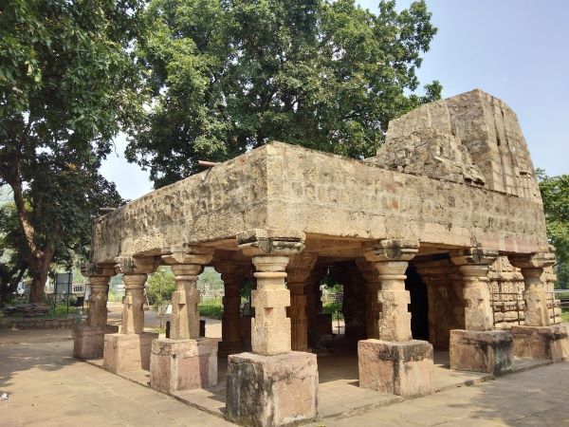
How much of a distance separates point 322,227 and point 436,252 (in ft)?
13.6

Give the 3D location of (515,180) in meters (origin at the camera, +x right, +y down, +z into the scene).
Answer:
(5.63, -0.80, 10.93)

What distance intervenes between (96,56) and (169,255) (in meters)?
4.13

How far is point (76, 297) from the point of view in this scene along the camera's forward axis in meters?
34.2

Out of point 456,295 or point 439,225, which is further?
point 456,295

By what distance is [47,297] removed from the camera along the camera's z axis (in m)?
29.6

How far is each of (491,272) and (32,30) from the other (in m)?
10.4

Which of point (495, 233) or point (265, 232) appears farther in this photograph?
point (495, 233)

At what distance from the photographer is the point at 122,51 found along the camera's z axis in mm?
9414

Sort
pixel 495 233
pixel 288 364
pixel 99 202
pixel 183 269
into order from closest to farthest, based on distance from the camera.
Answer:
1. pixel 288 364
2. pixel 183 269
3. pixel 495 233
4. pixel 99 202

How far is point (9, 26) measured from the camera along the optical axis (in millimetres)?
7035

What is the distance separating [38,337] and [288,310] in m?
11.9

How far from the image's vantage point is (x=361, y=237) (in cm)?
611

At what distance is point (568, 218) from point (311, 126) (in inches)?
513

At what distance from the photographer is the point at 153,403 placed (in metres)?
6.20

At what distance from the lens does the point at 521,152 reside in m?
11.4

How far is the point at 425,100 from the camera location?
2009cm

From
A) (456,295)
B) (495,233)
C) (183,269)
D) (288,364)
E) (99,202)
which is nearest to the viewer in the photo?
(288,364)

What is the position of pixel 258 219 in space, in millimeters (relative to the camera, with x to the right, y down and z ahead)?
(-313, 74, 5375)

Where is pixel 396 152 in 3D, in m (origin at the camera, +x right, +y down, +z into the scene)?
(2.65, -1.44, 10.59)

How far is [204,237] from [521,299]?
8.55 meters

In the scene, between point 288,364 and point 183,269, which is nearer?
point 288,364

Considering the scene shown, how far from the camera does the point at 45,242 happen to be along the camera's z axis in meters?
21.3
